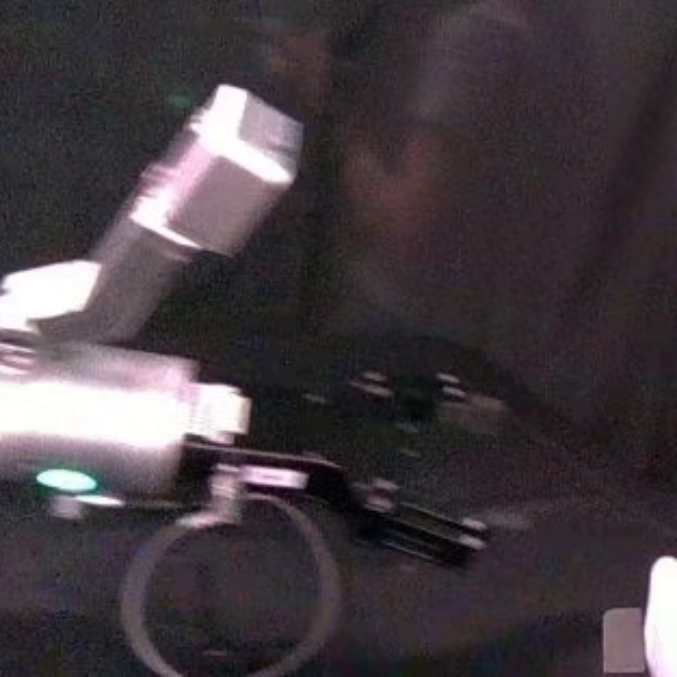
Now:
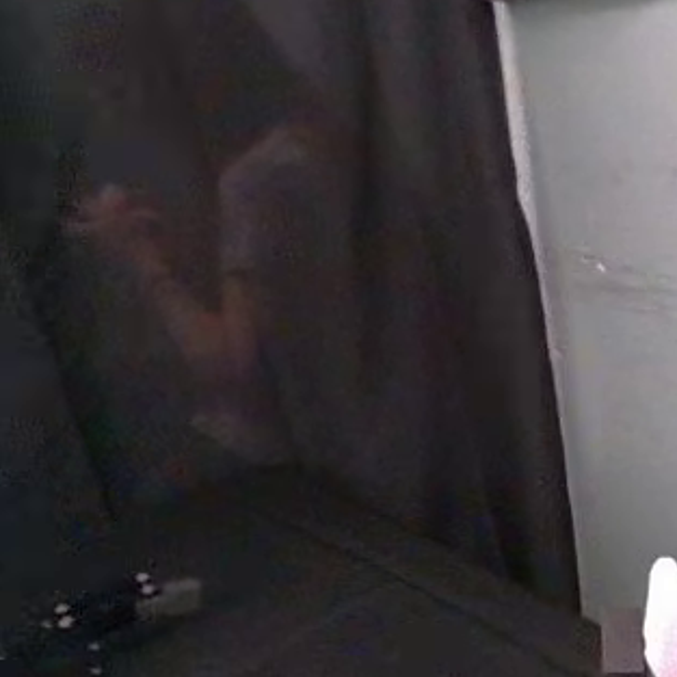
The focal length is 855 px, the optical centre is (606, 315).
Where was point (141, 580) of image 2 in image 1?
[444, 381]
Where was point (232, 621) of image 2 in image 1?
[438, 473]
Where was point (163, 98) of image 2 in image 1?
out of view
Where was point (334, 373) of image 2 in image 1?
[554, 274]
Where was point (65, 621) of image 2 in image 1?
[379, 390]
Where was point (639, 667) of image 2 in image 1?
on the gripper
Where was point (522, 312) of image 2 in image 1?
out of view
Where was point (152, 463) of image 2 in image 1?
[359, 297]
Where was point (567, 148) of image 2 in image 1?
out of view
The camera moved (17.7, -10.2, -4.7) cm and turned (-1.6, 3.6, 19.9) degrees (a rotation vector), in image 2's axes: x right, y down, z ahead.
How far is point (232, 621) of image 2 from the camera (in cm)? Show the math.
Same point in image 1: (438, 473)
Lens distortion: small
With the camera's turn undone = (438, 473) rotated by (1.6, -3.6, -19.9) degrees = (444, 508)
Disparity in x = 444 - 232 = 212 px
Pixels from centre = 444 - 606 = -162 px
Depth = (focal length * move right - pixels from centre * move ahead) / disparity = (855 * 17.7 - (-162) * (-4.7)) / 212 = (15133.5 - 761.4) / 212 = 14372.1 / 212 = 67.8 cm
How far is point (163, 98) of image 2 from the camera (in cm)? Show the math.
Same point in image 1: out of view, so can't triangulate
Depth by eye ≈ 80.0 cm
